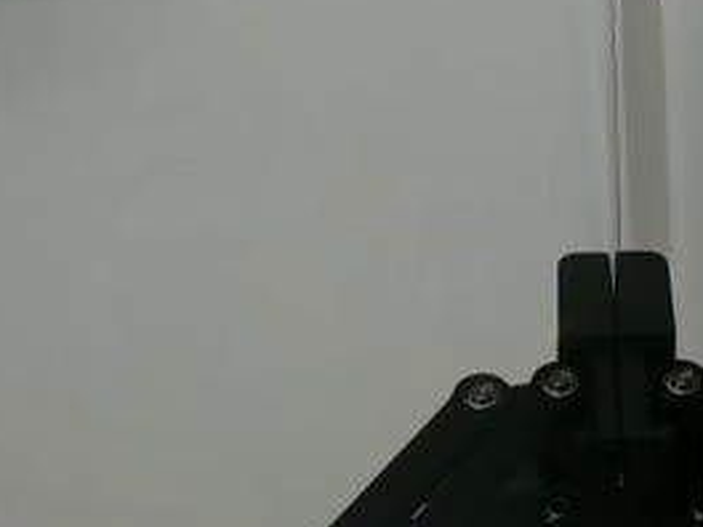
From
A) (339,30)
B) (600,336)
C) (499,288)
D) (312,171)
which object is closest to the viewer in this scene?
(600,336)

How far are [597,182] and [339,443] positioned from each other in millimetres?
77

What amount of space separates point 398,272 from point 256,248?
0.101 feet

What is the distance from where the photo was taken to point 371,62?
0.253 metres

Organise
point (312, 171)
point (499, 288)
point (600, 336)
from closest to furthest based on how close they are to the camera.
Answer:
1. point (600, 336)
2. point (499, 288)
3. point (312, 171)

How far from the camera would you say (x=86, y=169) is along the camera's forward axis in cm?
24.7

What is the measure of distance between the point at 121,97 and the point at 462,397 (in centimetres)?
14.0

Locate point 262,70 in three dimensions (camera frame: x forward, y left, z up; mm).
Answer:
(257, 21, 47)

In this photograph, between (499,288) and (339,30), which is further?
(339,30)

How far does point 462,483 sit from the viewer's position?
141 millimetres

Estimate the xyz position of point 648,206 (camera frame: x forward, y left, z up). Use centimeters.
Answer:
(22.2, -6.4, 1.2)

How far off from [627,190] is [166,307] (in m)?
0.099

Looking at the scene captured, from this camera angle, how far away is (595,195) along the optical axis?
0.223 meters

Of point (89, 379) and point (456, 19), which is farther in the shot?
point (456, 19)

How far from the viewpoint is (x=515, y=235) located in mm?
222

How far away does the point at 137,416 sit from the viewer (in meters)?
0.212

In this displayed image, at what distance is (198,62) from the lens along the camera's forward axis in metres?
0.260

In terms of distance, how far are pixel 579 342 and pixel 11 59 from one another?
173mm

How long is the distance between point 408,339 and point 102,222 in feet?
0.241

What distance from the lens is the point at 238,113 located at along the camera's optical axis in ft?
0.821

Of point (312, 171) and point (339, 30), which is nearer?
point (312, 171)

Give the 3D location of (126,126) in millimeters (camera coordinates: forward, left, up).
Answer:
(252, 51, 32)

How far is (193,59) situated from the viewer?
26.1 cm
